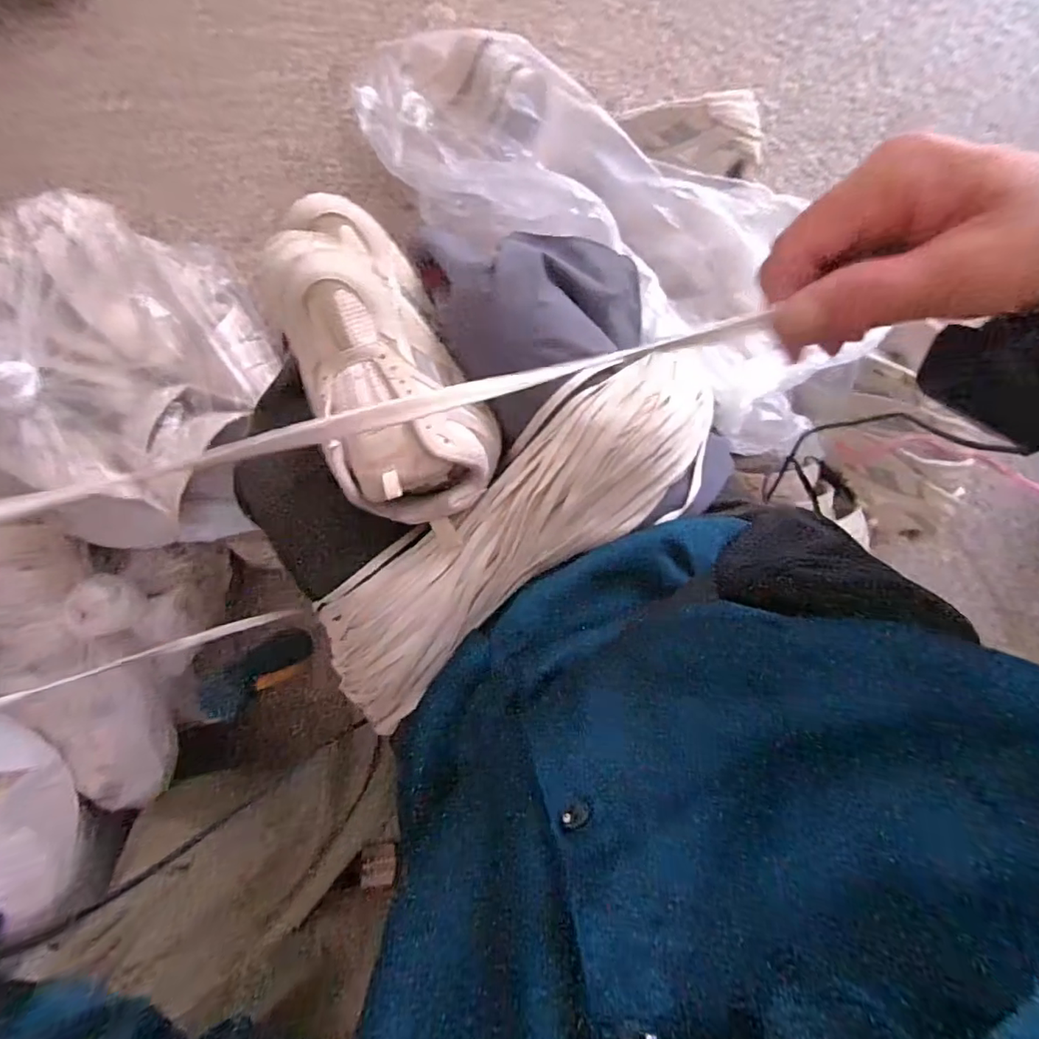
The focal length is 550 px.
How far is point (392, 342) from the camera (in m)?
0.398
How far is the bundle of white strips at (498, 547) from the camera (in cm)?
44.5
